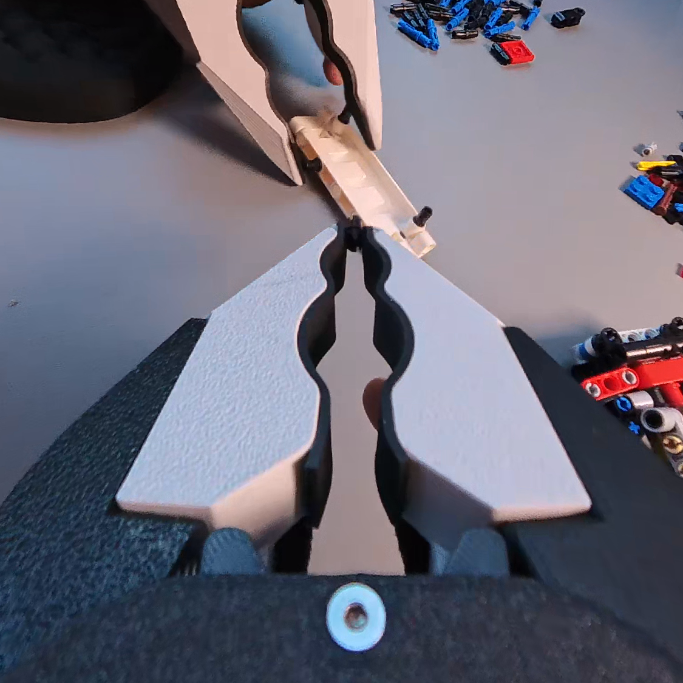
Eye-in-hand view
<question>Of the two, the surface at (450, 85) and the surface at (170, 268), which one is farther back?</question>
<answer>The surface at (450, 85).</answer>
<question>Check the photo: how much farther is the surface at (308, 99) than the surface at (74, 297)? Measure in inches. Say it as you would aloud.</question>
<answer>Two inches.</answer>
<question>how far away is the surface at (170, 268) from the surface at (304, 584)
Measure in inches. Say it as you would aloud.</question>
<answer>Six inches.</answer>
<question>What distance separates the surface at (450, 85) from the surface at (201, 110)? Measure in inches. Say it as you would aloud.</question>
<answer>Five inches.</answer>
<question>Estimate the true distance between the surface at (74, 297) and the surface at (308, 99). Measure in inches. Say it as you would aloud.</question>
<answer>Six inches.</answer>
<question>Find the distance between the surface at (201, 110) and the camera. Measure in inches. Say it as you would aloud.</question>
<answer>Nine inches.</answer>
